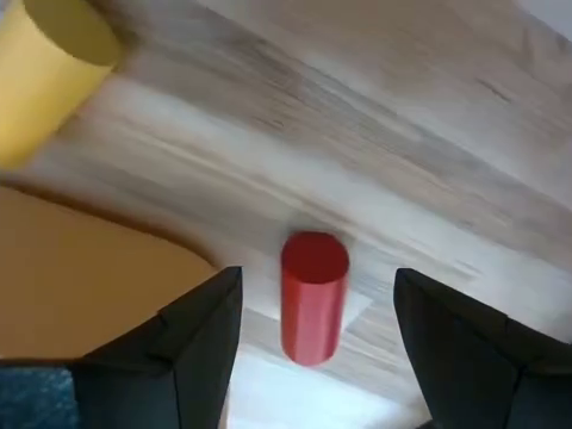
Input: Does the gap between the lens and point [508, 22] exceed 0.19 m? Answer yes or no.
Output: no
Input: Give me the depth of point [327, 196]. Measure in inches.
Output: 6.5 in
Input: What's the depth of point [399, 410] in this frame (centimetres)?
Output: 27.7 cm
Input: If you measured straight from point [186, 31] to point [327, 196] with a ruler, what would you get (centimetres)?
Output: 8.2 cm
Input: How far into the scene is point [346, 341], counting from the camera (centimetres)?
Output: 22.9 cm
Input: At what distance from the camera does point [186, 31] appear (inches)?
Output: 5.1 in
